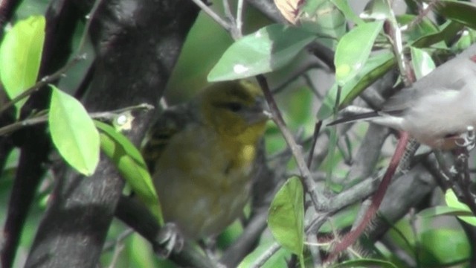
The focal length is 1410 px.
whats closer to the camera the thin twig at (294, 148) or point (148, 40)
the thin twig at (294, 148)
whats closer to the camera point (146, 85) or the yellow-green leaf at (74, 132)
the yellow-green leaf at (74, 132)
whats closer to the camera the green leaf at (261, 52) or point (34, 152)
the green leaf at (261, 52)
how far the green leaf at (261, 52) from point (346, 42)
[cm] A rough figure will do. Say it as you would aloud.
seven centimetres
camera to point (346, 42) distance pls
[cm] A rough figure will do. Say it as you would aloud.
sixty-seven centimetres
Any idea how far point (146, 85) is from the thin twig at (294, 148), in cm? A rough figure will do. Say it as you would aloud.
fourteen centimetres
